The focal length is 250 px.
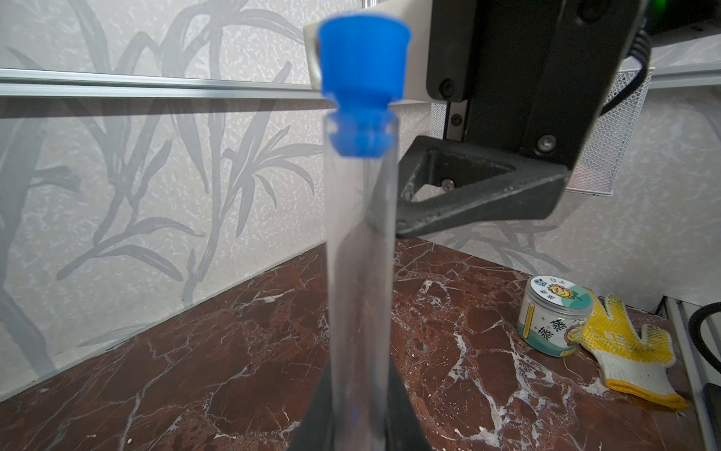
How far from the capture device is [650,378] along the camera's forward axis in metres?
0.341

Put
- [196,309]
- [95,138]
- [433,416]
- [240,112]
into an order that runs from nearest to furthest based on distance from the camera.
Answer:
[433,416] → [95,138] → [196,309] → [240,112]

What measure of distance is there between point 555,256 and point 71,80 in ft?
3.098

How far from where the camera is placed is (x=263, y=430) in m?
0.312

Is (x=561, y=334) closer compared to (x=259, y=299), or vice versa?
(x=561, y=334)

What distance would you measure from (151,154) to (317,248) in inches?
16.12

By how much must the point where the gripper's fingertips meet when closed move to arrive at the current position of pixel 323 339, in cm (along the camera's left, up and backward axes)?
(6.2, -13.5, -33.9)

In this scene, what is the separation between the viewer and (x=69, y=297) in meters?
0.417

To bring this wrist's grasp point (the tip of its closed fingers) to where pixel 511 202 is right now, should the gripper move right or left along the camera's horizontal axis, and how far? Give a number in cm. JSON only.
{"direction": "right", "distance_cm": 5.4}

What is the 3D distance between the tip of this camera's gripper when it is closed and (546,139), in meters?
0.111

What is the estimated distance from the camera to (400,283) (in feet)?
1.865

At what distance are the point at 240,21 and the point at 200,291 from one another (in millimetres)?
541

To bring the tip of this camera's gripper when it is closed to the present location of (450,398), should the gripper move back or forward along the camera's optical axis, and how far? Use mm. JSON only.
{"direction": "forward", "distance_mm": 244}

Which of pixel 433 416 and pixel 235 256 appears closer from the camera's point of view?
pixel 433 416

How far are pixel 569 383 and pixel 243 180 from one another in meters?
0.682

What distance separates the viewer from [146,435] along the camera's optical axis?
0.311 metres

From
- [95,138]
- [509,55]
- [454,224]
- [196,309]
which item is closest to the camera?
[454,224]

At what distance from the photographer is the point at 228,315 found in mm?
494

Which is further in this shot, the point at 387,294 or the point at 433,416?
the point at 433,416

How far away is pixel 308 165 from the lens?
2.344ft

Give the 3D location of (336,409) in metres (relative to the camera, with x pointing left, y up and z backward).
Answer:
(0.006, -0.043, -0.063)

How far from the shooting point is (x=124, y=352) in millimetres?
423

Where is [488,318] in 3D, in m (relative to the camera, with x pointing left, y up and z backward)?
(-0.237, -0.164, -0.465)

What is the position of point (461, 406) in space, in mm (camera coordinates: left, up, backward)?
(-132, -223, -329)

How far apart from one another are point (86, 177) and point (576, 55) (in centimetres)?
60.3

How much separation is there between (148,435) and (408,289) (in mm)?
451

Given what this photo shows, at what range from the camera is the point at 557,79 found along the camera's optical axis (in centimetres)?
9.1
